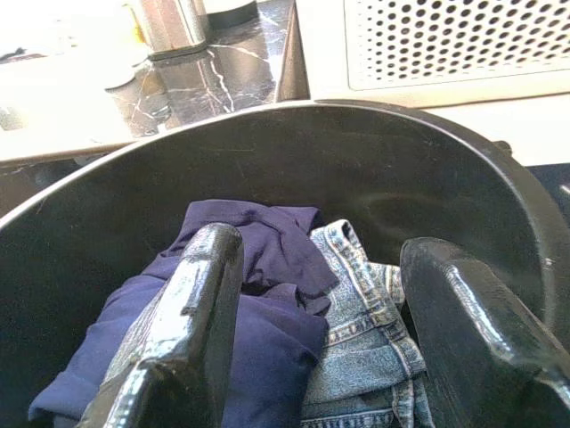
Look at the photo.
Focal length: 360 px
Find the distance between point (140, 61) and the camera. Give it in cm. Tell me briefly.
67.1 centimetres or so.
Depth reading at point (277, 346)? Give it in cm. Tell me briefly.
Depth: 20.9 centimetres.
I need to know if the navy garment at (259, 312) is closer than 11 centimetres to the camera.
no
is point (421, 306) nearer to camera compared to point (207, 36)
yes
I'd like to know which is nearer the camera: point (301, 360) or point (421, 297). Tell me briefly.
Looks like point (421, 297).
